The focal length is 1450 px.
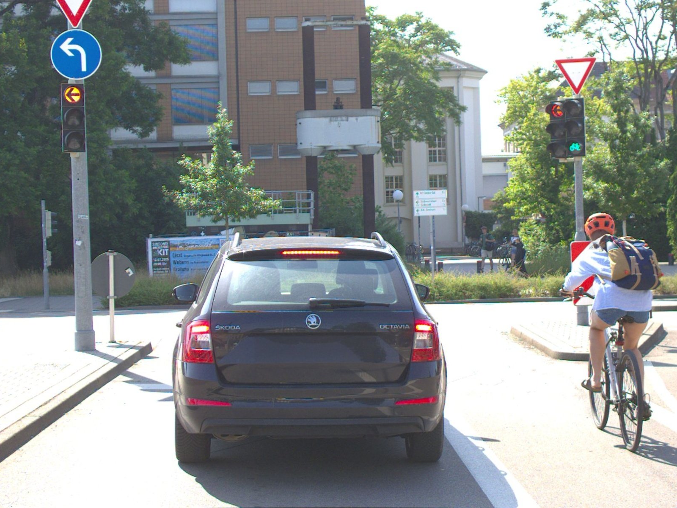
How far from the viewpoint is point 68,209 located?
2222 inches

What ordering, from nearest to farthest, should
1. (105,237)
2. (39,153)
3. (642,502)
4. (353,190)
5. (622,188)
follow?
(642,502)
(622,188)
(39,153)
(105,237)
(353,190)

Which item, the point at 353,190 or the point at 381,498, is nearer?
the point at 381,498

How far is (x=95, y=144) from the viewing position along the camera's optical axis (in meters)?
55.5

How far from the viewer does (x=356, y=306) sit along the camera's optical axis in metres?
8.52

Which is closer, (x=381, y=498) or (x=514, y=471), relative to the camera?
(x=381, y=498)

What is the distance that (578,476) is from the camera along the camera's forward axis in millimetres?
9114

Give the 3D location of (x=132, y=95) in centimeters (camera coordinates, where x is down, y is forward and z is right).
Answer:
(-676, 6209, -883)

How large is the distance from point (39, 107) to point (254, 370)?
49591 millimetres

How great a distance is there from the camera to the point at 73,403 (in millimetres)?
11896

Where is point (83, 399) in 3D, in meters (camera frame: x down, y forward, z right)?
(1.24, 12.42, -2.19)

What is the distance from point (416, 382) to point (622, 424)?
266 cm

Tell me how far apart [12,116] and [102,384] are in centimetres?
4497

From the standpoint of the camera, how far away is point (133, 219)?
2467 inches

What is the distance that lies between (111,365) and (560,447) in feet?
20.7

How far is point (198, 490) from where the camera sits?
8.53 m

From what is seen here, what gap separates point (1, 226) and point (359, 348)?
48.4 metres

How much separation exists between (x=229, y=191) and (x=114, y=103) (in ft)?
46.8

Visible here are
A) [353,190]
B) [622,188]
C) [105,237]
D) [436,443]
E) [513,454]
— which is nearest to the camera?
[436,443]

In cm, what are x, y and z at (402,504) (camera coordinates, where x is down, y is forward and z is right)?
(139, 813, 36)

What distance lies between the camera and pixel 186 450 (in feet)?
30.7

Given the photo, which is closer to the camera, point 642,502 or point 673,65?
point 642,502

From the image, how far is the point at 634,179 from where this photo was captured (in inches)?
1658
